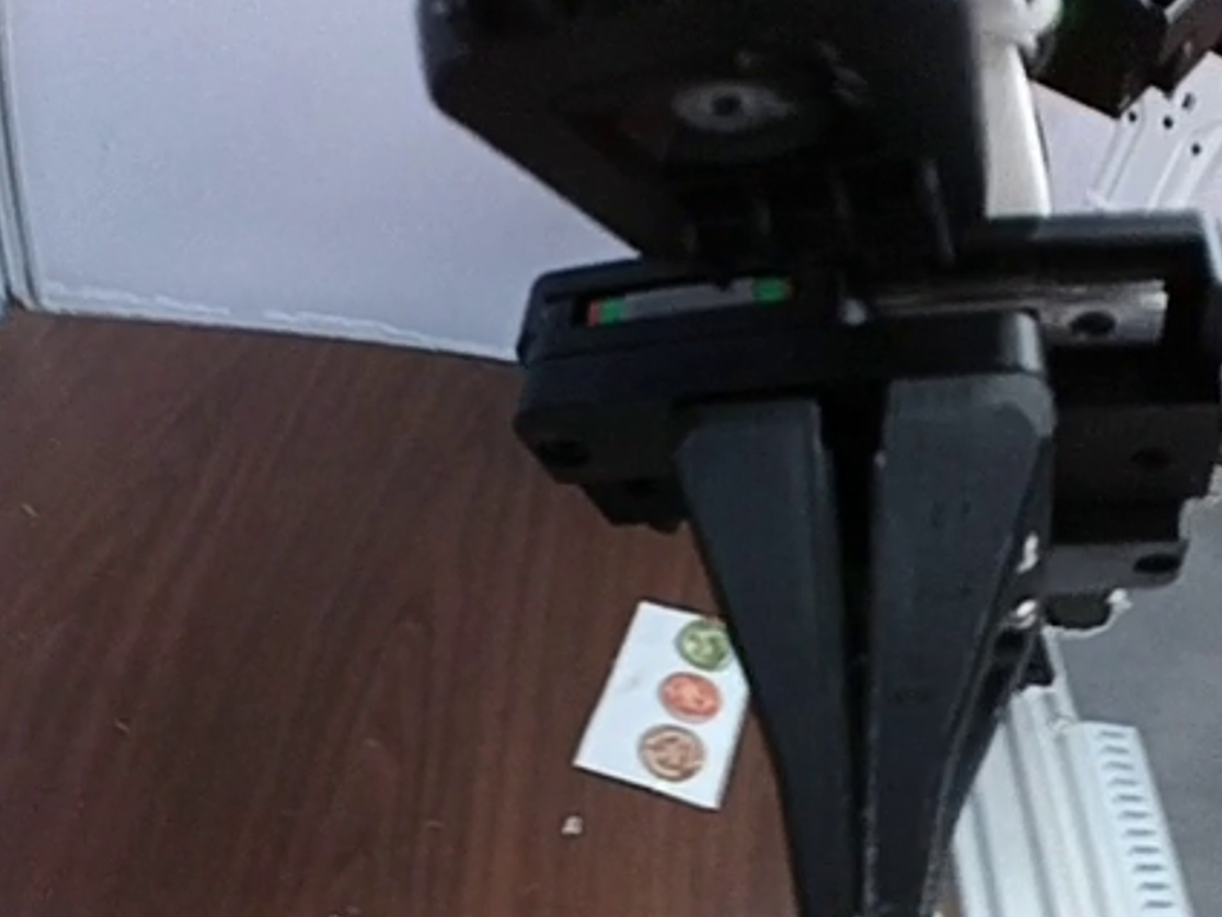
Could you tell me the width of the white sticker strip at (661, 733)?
That'd be about 0.069 metres.
